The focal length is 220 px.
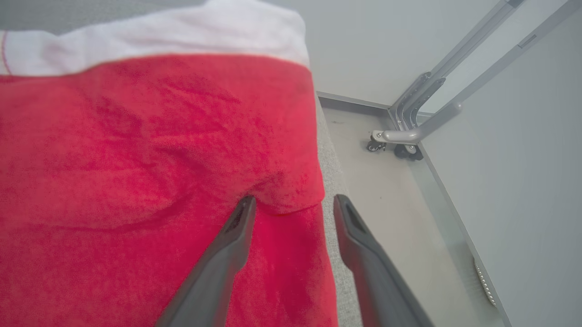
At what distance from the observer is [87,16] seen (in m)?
0.189

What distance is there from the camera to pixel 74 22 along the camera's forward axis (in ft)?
0.592

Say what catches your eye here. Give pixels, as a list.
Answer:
- floor [391, 200]
